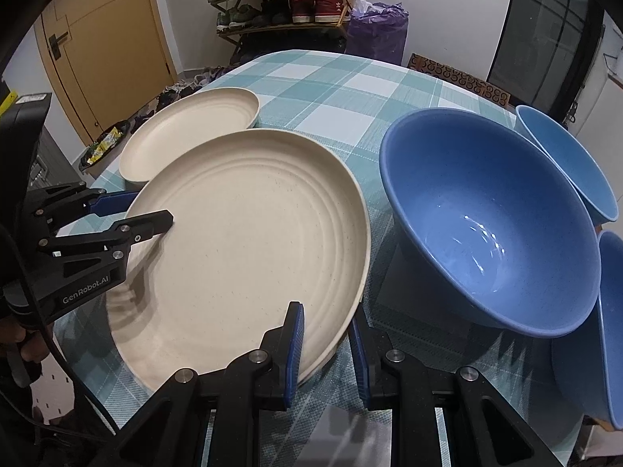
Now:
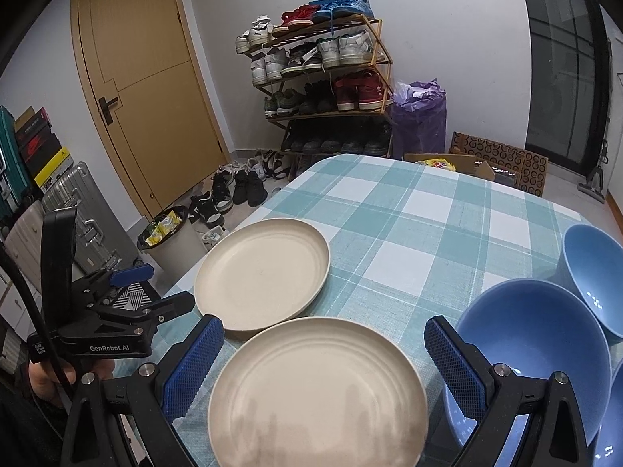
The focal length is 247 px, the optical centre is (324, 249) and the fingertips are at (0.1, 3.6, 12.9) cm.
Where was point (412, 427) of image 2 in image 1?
[349, 250]
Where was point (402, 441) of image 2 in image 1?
[337, 273]
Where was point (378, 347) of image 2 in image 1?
[300, 156]
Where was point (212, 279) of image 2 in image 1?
[141, 151]
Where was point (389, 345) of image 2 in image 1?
[312, 148]
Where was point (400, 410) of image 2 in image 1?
[332, 231]
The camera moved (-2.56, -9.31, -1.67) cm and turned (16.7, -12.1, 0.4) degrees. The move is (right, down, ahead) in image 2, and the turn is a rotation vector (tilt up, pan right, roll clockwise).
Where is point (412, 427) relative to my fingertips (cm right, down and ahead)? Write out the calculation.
Same point in image 1: (349, 250)
Lens distortion: too large to triangulate
Depth ~ 15.3 cm
Right of the camera ~ 7.3 cm
Down from the camera ~ 14.6 cm
From the fingertips = (right, down, depth) - fingertips = (7.3, 14.6, 15.3) - (0.1, 3.6, 12.9) = (7.2, 11.0, 2.4) cm
Between the fingers? no
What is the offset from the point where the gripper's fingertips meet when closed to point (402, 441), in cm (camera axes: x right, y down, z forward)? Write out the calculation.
Same point in image 1: (337, 273)
Lens distortion: too large to triangulate
Depth ~ 15.0 cm
Right of the camera ~ 6.5 cm
Down from the camera ~ 16.0 cm
From the fingertips = (right, down, depth) - fingertips = (6.5, 16.0, 15.0) - (0.1, 3.6, 12.9) = (6.4, 12.4, 2.1) cm
Between the fingers? no
